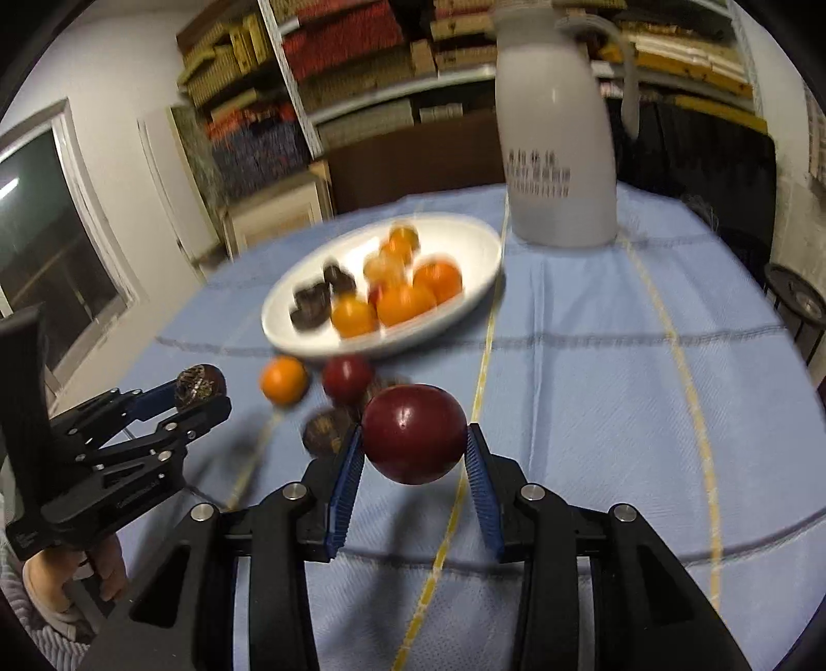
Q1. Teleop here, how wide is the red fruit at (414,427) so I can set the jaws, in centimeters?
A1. 3.8 centimeters

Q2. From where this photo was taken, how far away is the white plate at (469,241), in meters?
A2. 0.337 meters

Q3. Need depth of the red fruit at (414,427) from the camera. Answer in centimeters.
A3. 10.6 centimeters

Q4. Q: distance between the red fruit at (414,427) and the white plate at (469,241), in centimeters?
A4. 28.2 centimeters

